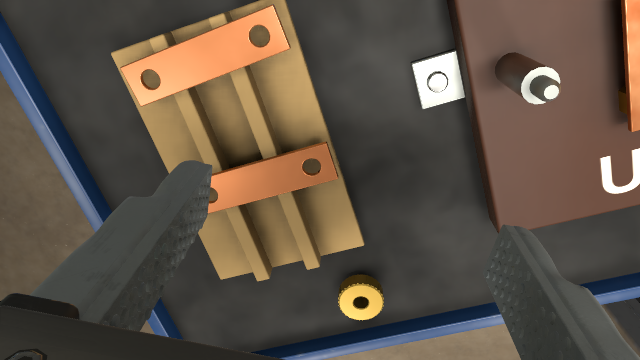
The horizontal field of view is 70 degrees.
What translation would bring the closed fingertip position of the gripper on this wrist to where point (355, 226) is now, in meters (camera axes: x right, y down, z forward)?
(0.009, 0.013, 0.104)

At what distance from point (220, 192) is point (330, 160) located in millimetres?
60

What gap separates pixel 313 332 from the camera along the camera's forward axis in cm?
29.5

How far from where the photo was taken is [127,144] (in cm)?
24.8

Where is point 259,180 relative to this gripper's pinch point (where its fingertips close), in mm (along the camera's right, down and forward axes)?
(-41, -13, 80)

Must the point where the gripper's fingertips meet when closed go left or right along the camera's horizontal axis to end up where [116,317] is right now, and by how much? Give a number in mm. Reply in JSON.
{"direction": "left", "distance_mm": 49}

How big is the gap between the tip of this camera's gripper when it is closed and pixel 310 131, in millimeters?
92

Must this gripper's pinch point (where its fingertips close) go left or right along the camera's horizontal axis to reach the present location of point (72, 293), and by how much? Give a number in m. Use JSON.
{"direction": "left", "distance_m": 0.056}

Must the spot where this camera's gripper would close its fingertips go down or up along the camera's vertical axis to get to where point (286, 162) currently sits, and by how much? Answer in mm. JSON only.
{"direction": "up", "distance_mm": 22}

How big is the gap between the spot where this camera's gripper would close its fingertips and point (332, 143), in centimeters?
9.4

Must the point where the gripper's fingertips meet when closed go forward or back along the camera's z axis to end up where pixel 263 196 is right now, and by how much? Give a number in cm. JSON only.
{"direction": "forward", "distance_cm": 8.3}

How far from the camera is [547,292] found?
116 mm

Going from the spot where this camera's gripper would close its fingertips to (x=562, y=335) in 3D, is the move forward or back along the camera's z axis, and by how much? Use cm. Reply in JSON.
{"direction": "back", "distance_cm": 4.6}

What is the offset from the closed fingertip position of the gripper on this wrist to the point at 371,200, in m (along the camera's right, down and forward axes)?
(0.018, -0.002, 0.102)

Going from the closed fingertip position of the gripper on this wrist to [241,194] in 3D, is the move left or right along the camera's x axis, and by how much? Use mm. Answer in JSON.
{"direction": "left", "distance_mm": 51}

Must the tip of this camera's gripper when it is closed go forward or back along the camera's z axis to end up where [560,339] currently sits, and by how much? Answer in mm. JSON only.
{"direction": "back", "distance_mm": 46}

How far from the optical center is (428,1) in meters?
0.210

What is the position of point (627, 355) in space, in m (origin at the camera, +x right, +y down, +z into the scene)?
(0.066, 0.038, 0.099)

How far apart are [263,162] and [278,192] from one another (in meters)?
0.018
